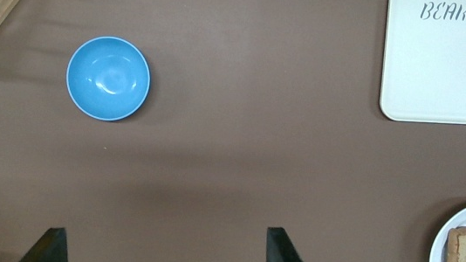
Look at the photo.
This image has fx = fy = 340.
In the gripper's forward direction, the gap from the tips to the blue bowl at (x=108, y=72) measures 42.3 cm.
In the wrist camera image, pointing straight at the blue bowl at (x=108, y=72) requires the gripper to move up.
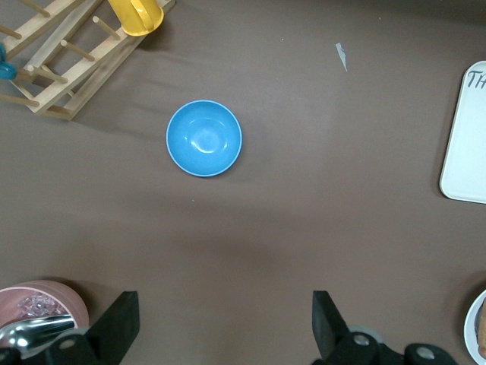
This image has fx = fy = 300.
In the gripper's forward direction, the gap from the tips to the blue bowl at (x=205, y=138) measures 40.7 cm.
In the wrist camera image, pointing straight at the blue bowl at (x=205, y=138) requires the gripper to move up.
